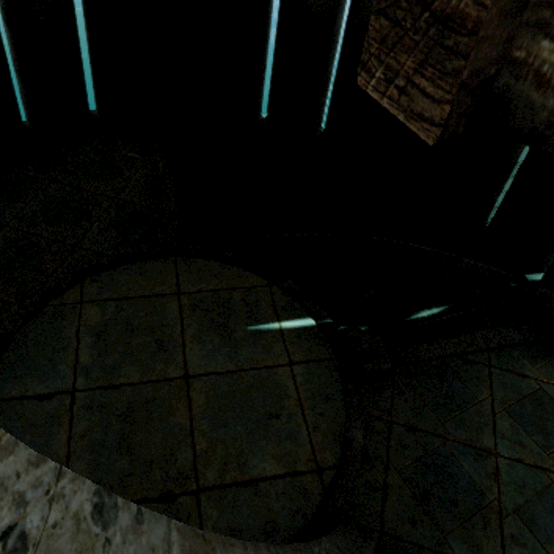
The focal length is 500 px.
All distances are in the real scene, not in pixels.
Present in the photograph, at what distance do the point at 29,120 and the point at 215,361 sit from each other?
4.70 m

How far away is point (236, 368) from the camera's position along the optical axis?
16.4 ft

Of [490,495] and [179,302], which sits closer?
[490,495]

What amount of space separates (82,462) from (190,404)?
980mm

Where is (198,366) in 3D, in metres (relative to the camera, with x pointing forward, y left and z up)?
(4.97, 0.77, -0.82)

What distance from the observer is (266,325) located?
5.38 metres

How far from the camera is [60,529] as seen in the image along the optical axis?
5.13 feet

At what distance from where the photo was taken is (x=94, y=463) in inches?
168

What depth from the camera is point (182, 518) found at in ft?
13.5

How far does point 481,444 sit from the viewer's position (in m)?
4.82

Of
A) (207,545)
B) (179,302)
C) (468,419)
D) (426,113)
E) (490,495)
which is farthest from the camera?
(179,302)

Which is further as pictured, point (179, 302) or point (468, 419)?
point (179, 302)

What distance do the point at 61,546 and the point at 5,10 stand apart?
20.8 feet

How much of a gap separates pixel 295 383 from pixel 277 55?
4.43m

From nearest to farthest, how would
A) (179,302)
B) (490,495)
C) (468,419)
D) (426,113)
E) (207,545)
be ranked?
(426,113)
(207,545)
(490,495)
(468,419)
(179,302)

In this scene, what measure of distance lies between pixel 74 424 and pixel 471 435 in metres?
3.53

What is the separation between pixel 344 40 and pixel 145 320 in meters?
4.35

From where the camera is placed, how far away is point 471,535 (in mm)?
4312

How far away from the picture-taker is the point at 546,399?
5224mm

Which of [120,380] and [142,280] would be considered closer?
[120,380]

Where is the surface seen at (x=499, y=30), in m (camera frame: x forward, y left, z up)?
(0.78, -0.36, 0.40)

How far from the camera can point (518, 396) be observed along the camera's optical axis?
5.21m

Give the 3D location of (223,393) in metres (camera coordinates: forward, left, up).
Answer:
(4.82, 0.51, -1.04)
